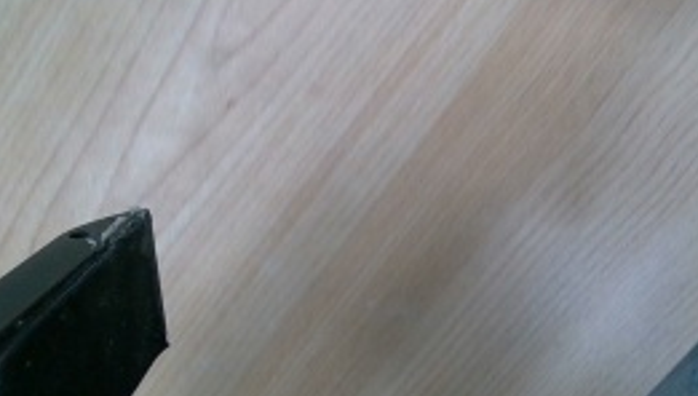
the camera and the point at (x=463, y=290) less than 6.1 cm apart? no
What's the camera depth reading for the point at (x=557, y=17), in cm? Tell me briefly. Depth: 12.2 cm.
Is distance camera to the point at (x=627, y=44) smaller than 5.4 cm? no
